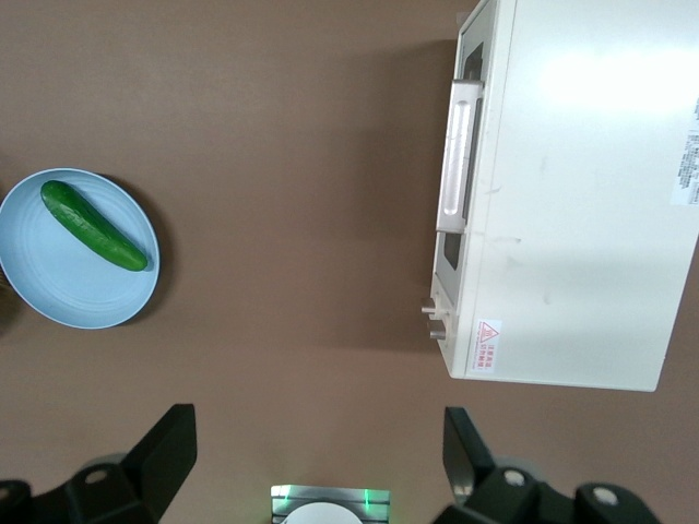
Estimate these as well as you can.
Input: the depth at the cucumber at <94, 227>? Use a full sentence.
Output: Looking through the camera, the cucumber at <94, 227> is about 55.1 centimeters away.
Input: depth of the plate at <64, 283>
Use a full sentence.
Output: The range from the camera to the plate at <64, 283> is 60.6 centimeters.
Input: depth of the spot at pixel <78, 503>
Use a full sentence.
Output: The camera sees the spot at pixel <78, 503> at a depth of 8.5 centimeters.
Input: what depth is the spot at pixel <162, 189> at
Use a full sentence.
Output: Measured from the camera, the spot at pixel <162, 189> is 57.4 centimeters away.
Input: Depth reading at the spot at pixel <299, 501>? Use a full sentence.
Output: Seen from the camera, the spot at pixel <299, 501> lies at a depth of 69.9 centimeters.
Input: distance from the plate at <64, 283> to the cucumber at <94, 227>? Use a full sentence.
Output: A string stretched from the plate at <64, 283> to the cucumber at <94, 227> would measure 12.2 centimeters.
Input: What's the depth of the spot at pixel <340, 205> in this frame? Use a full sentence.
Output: From the lens, the spot at pixel <340, 205> is about 57.4 centimeters away.
